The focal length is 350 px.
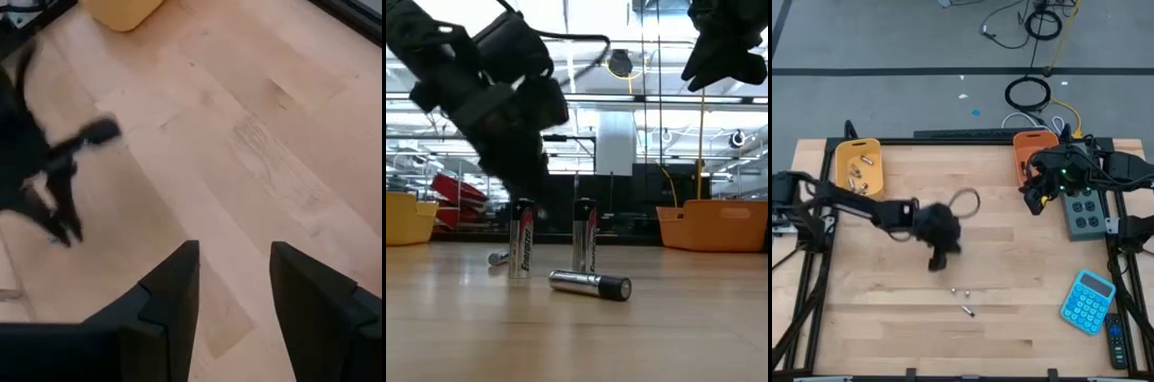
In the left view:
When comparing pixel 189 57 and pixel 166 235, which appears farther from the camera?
pixel 189 57

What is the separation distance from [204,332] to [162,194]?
0.152m

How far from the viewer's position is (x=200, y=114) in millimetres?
416

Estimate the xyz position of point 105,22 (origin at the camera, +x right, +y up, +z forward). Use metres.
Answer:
(-0.123, 0.242, 0.501)

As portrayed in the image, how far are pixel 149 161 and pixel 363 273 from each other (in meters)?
0.255

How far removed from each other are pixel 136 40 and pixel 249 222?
31.7 cm

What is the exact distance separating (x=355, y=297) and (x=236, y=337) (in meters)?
0.271

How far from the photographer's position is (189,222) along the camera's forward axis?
1.208 feet

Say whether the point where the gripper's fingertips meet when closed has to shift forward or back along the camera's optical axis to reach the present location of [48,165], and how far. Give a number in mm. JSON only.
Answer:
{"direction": "forward", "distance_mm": 191}

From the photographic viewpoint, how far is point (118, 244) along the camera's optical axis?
0.383m

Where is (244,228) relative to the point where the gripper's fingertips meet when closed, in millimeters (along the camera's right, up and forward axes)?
(40, -19, 240)

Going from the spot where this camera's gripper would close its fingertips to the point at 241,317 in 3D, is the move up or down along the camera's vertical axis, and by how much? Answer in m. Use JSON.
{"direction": "down", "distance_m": 0.099}

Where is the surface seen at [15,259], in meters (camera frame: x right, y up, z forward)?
(-0.209, -0.082, 0.415)

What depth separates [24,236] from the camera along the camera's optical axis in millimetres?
424

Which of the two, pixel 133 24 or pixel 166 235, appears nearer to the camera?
pixel 166 235

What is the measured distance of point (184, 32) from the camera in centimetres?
47.4

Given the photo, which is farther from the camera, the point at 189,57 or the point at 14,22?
the point at 14,22

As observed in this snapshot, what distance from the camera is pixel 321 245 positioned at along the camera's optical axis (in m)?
0.320

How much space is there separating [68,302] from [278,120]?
1.000 ft

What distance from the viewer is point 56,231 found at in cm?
33.5

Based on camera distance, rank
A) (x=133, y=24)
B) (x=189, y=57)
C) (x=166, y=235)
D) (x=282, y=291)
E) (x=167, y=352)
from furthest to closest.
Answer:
(x=133, y=24), (x=189, y=57), (x=166, y=235), (x=282, y=291), (x=167, y=352)

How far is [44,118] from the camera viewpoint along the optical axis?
1.599 ft

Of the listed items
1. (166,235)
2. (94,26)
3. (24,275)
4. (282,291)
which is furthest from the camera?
(94,26)

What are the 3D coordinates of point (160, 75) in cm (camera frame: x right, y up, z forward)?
(-3.9, 15.2, 45.6)

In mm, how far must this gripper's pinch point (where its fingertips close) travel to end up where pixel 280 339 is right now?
232

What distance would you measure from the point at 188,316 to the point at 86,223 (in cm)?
34.9

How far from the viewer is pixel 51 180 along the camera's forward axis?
30.8 centimetres
